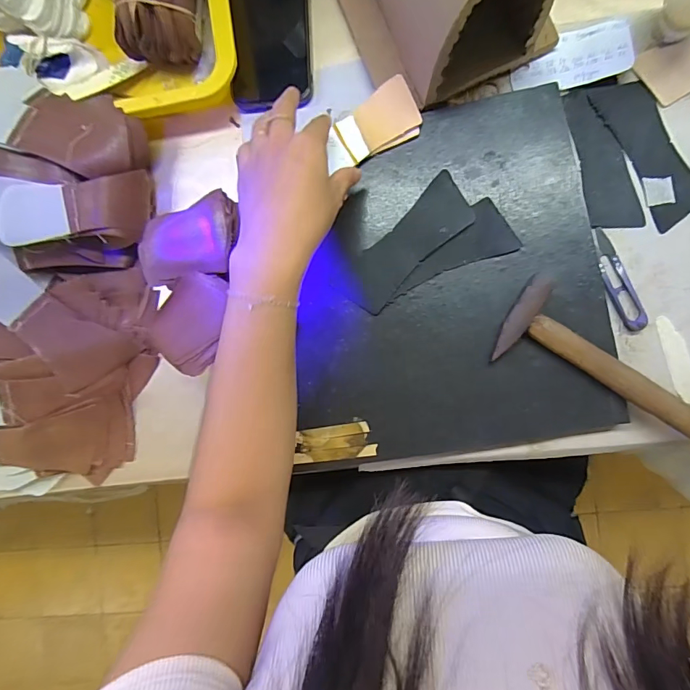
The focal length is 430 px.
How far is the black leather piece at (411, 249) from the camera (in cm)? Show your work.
Opposite edges: (348, 290), (457, 186)
Physical size ~ 13.7 cm
Apparent size = sqrt((457 - 348)**2 + (290 - 186)**2) = 151 px
Distance = focal length * physical size / apparent size = 430 * 13.7 / 151 = 39.0 cm
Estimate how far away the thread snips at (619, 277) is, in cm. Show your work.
Opposite edges: (594, 230), (642, 330)
Physical size ~ 10.0 cm
Apparent size = sqrt((642 - 594)**2 + (330 - 230)**2) = 111 px
Distance = focal length * physical size / apparent size = 430 * 10.0 / 111 = 38.7 cm
